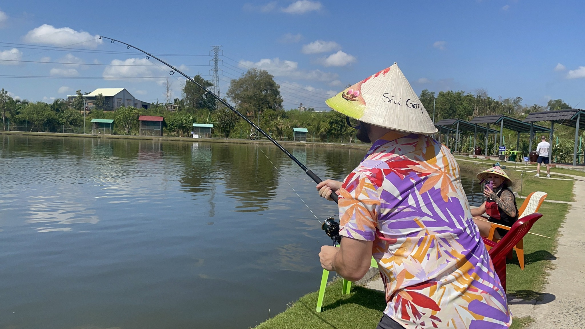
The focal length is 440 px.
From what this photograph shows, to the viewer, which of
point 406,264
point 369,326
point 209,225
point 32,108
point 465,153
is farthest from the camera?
point 32,108

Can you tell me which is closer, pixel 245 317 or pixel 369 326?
pixel 369 326

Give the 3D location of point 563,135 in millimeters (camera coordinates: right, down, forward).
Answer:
(24079, -2549, 38750)

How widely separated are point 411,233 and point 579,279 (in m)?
4.89

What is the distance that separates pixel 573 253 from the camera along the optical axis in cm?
662

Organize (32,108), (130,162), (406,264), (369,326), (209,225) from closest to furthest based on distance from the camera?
(406,264), (369,326), (209,225), (130,162), (32,108)

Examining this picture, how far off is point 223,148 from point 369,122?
43671mm

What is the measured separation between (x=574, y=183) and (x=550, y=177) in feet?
4.70

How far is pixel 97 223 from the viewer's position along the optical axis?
32.6 ft

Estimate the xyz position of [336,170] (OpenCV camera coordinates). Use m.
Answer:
(2.57, 0.32, 25.25)

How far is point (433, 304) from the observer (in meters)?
1.79

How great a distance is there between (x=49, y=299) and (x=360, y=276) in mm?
5428

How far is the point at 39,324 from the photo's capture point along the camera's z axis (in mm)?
5195

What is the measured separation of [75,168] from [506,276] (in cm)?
1984

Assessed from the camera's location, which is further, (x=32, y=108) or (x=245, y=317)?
(x=32, y=108)

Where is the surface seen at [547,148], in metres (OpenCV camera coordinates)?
(11.54, -0.72, 19.75)

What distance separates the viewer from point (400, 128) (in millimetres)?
1927

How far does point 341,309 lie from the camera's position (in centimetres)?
468

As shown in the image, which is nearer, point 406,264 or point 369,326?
point 406,264

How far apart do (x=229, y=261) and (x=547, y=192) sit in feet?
37.9

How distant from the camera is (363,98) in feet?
6.98

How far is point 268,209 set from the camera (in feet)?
40.6

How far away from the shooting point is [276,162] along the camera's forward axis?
2947 cm
